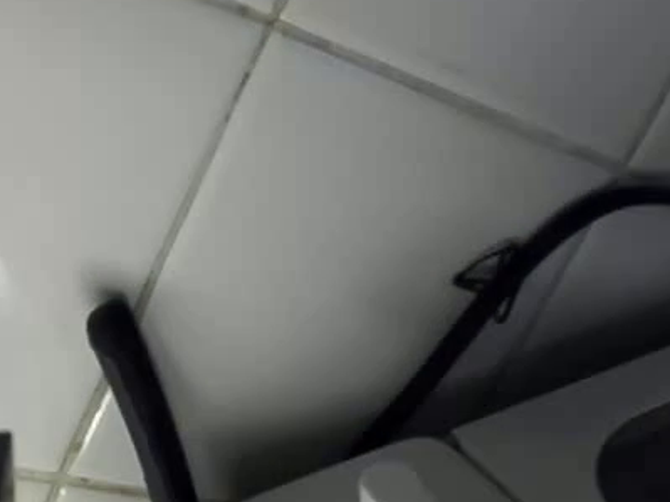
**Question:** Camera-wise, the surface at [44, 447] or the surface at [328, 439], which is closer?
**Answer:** the surface at [44, 447]

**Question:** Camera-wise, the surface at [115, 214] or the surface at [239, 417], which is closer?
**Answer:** the surface at [115, 214]

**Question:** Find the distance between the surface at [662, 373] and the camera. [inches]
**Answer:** about 12.4 inches

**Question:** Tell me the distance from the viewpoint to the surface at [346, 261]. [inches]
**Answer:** about 11.4 inches

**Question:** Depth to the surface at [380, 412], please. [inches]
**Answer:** about 12.4 inches

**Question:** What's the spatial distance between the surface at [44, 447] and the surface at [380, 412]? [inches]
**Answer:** about 3.5 inches

